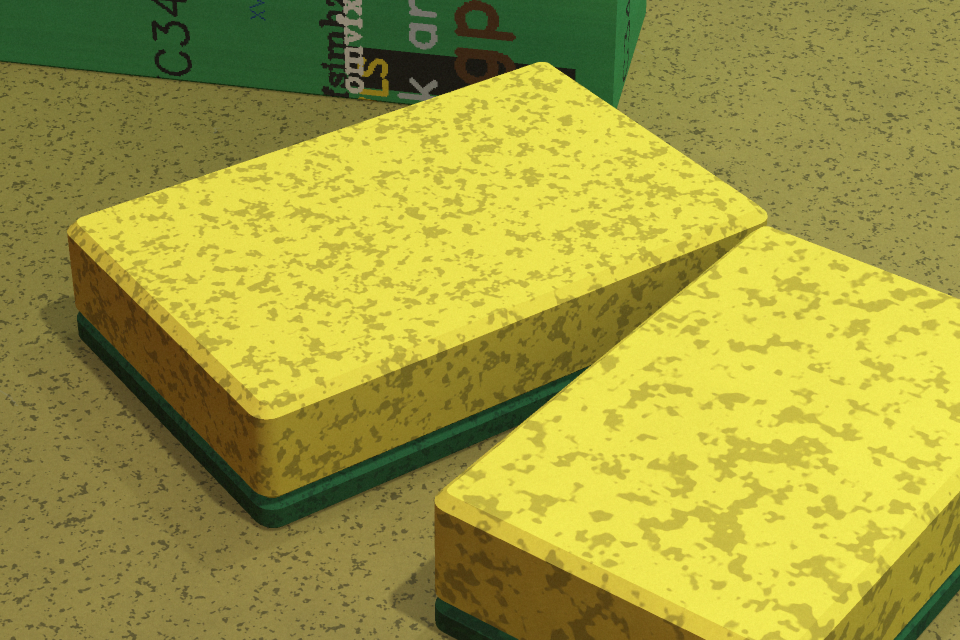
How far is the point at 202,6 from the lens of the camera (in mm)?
527

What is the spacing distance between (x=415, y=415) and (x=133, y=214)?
7.2 centimetres

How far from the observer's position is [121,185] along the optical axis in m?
0.503

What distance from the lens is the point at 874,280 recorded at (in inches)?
16.63

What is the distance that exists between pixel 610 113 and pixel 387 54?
0.070m

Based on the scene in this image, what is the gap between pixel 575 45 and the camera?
0.513 meters

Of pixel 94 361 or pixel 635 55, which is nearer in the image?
pixel 94 361

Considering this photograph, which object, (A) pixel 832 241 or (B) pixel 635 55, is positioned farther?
(B) pixel 635 55

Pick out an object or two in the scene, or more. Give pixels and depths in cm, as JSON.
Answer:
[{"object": "sponge", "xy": [394, 283], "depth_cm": 42.5}]

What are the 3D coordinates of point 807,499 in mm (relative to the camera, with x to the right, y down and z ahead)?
(52, 29, 372)

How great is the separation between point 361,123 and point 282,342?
0.077 metres

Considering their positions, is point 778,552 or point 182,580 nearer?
point 778,552

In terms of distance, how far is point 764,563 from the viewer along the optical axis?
35.9cm

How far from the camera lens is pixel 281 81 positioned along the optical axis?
534 mm

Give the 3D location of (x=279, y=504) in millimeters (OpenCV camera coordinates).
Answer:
(-35, 32, 407)

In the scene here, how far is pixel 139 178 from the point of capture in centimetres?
50.5

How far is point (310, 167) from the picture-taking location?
458 millimetres

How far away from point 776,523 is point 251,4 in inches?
8.33
